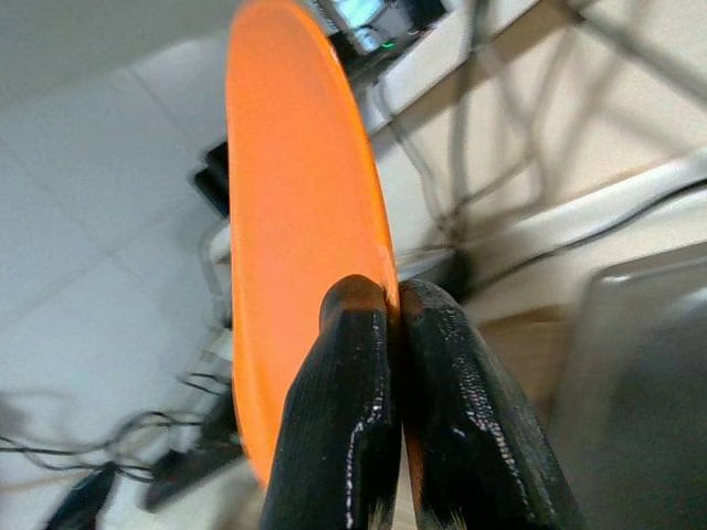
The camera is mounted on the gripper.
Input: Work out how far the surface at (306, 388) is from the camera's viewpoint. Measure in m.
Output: I'd estimate 0.064m.
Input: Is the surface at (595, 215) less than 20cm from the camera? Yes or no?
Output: No.
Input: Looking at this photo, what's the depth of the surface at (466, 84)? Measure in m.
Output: I'd estimate 0.393m.
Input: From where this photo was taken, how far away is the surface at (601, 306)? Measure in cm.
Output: Estimated at 32.7cm.
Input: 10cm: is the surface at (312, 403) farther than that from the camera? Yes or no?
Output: No.
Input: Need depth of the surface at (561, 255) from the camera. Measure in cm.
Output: The camera is 41.5cm from the surface at (561, 255).
